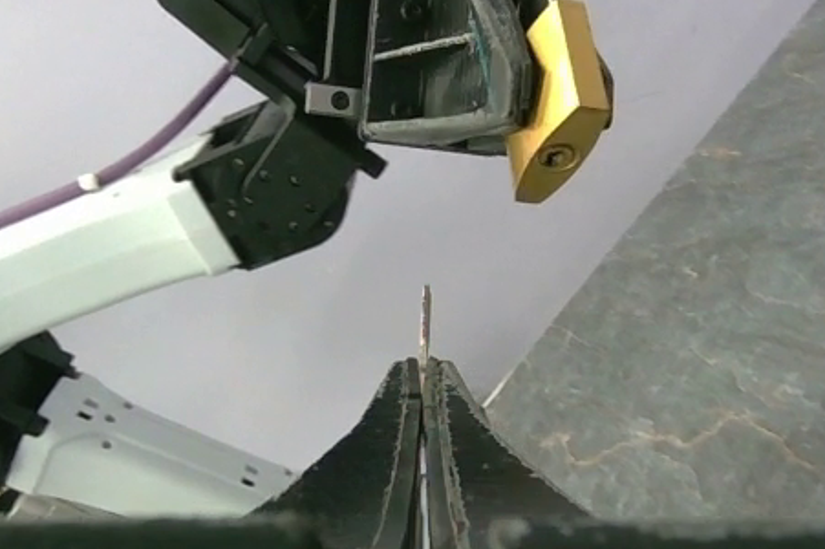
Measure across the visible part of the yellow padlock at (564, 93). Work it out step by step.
Actual size ≈ 4.4 cm
Edge pixels: (545, 199), (581, 4)
Apparent size = √((581 - 545)² + (199 - 4)²) = 198 px
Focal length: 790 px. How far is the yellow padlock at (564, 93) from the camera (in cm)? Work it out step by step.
Depth = focal length × actual size / apparent size = 790 × 4.4 / 198 = 17.6 cm
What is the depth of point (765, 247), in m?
0.557
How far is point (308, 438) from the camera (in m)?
0.846
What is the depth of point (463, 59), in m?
0.210
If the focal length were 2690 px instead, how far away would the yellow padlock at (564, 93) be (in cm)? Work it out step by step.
Depth = focal length × actual size / apparent size = 2690 × 4.4 / 198 = 59.8 cm
